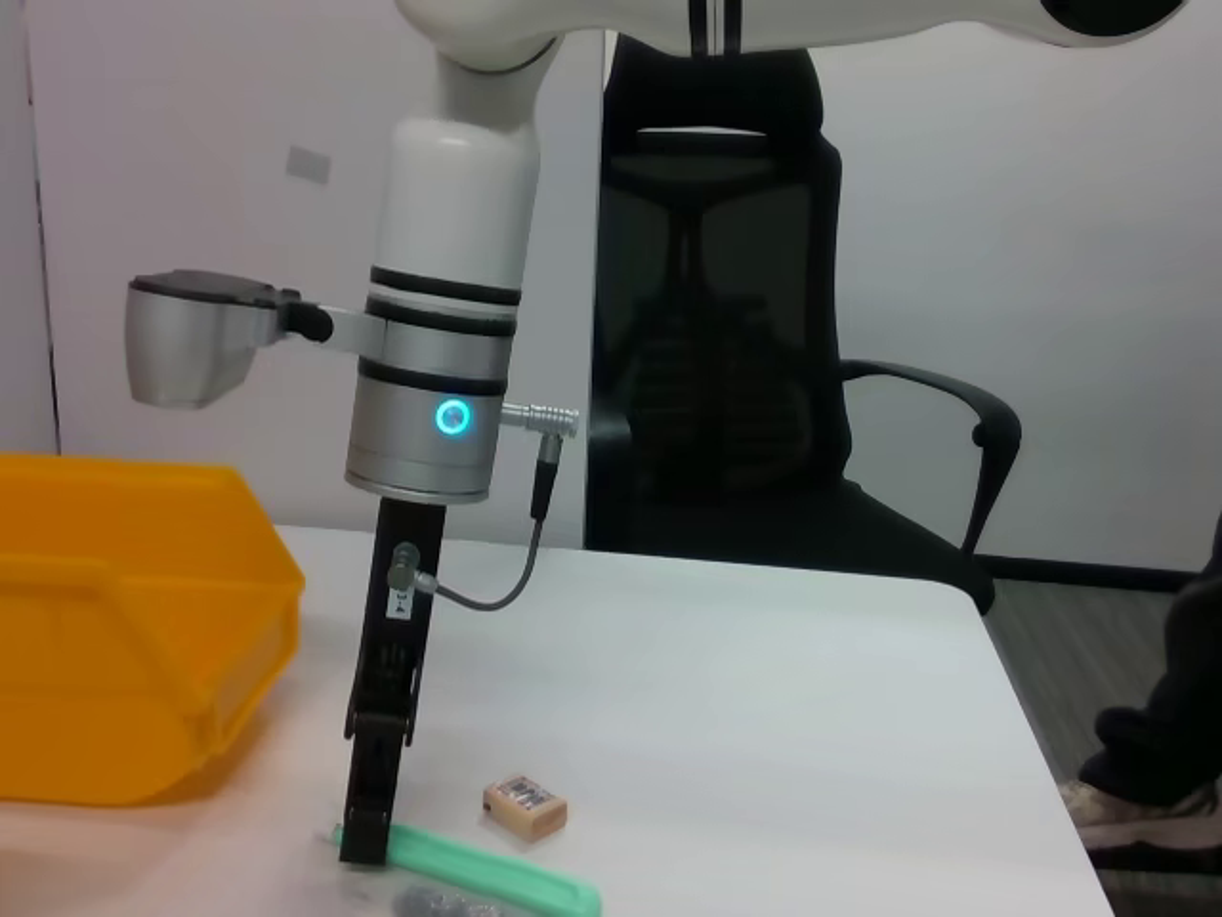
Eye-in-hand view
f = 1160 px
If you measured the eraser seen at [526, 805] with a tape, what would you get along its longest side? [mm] 35
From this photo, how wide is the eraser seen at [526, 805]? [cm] 2.2
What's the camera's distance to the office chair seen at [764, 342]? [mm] 1876
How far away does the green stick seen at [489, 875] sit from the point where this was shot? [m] 0.460
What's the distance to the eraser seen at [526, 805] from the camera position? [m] 0.497
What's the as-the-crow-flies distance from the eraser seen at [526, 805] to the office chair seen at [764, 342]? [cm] 145.2
